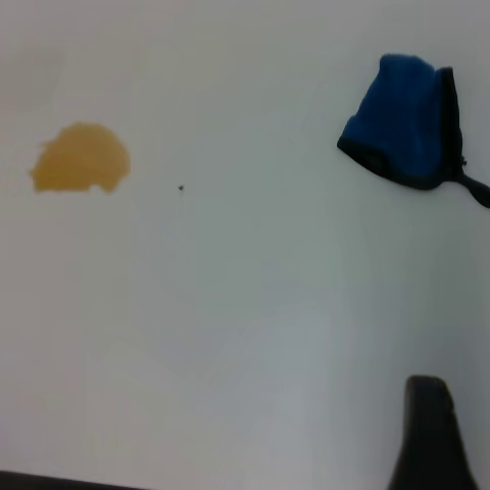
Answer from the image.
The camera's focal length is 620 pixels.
Suppose the frame gets spun around a half turn. Would the stain then be to the right or left of the rag?

Right.

Does nudging the rag on its right side, as the camera sees it, move it closer or farther, relative to the stain?

Closer.

